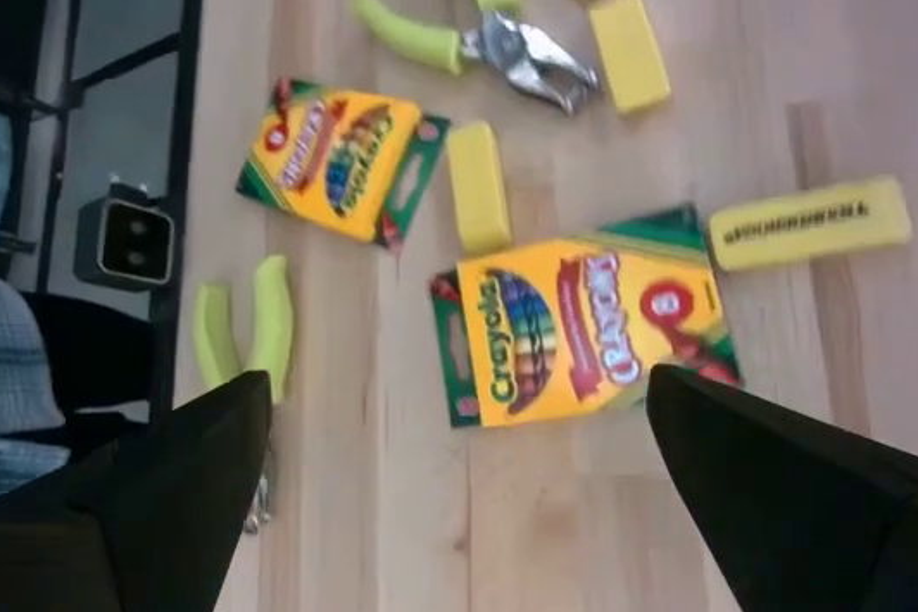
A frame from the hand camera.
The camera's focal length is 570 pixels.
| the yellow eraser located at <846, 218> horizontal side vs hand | Right. |
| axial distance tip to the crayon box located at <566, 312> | 108 millimetres. |
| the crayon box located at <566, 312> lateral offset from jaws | Right: 46 millimetres. |
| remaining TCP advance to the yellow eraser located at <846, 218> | 86 millimetres. |
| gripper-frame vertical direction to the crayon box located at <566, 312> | Down. |
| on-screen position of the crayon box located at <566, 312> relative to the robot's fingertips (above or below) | Above. |
